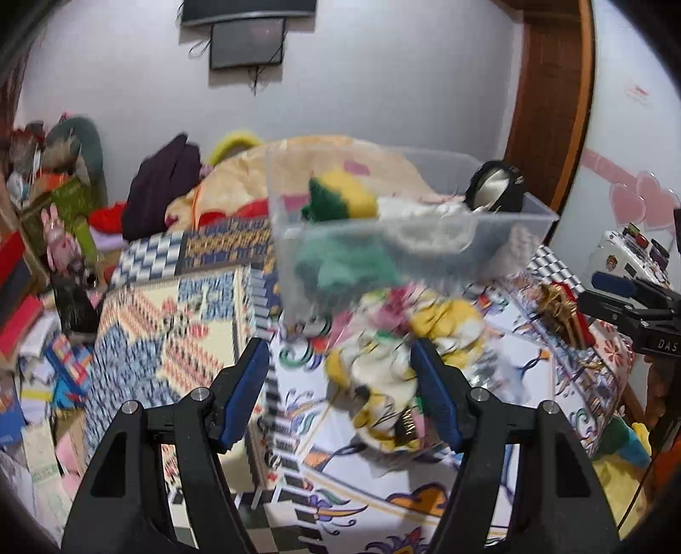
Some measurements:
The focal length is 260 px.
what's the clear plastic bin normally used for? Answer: It's used for storing and carrying loose items.
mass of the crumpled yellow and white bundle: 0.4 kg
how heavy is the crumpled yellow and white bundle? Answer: Its mass is 0.4 kg.
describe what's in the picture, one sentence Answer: A black gripper points at a crumpled yellow, white and pink bundle on a patterned cover, with a clear plastic bin behind it in a cluttered room.
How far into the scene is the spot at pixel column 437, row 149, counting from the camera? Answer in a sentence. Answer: The spot at pixel column 437, row 149 lies at roughly 68.3 inches from the camera.
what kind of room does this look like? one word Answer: Bedroom
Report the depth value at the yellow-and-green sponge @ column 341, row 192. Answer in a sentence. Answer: The camera sees the yellow-and-green sponge @ column 341, row 192 at a depth of 7.2 inches.
